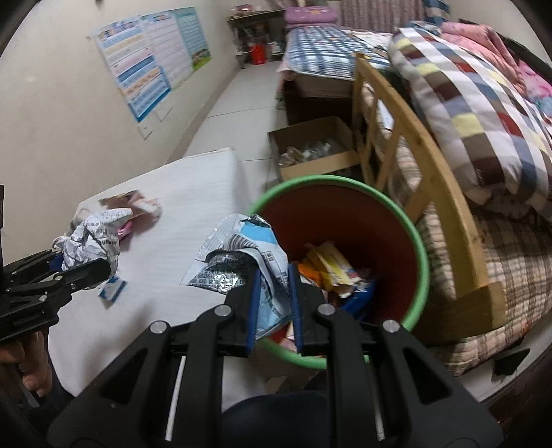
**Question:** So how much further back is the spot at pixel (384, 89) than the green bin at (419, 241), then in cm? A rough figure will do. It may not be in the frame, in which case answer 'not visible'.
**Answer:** 14 cm

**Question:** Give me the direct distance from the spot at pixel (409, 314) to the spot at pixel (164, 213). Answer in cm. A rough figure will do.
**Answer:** 39 cm

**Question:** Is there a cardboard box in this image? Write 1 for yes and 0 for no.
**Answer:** 1

